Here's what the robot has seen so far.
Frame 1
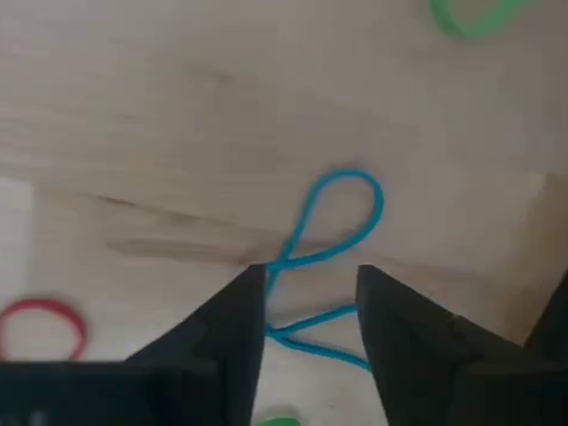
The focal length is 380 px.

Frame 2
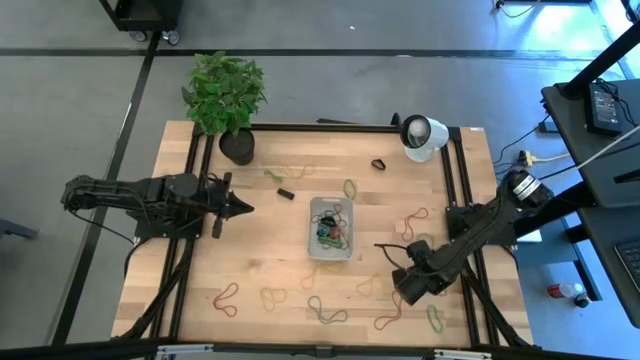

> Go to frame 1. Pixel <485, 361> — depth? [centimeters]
5.5 centimetres
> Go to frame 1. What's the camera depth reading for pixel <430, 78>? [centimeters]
12.4 centimetres
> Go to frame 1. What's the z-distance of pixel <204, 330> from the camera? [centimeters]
6.3 centimetres
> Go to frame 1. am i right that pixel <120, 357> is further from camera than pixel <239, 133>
Yes
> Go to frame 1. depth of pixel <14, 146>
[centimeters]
10.9 centimetres
